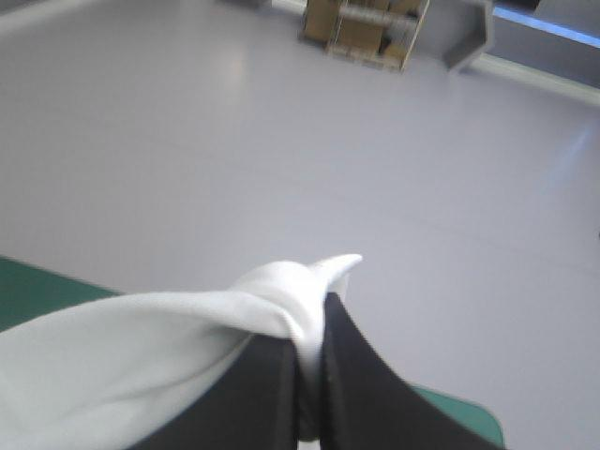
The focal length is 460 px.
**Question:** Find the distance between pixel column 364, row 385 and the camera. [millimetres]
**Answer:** 77 mm

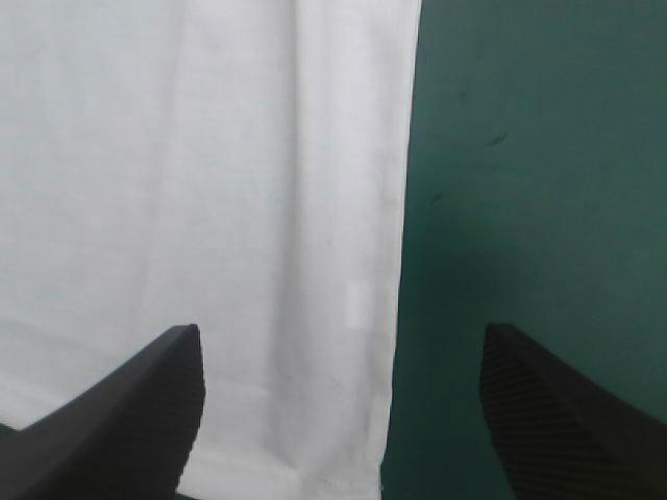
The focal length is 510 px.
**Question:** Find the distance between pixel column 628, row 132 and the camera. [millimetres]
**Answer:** 199 mm

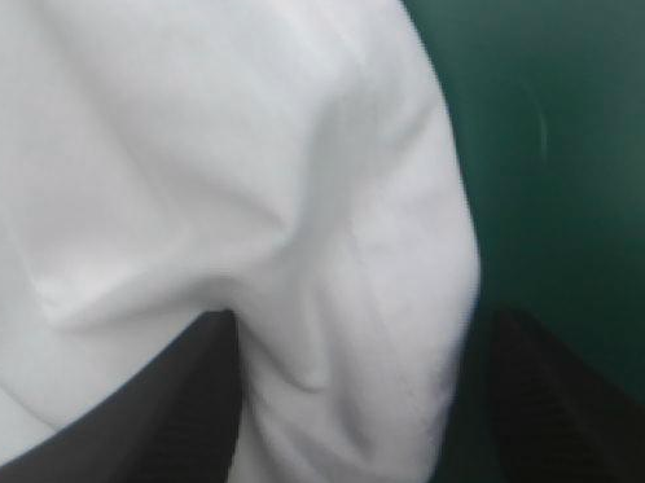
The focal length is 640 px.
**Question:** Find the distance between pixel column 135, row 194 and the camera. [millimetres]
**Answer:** 122 mm

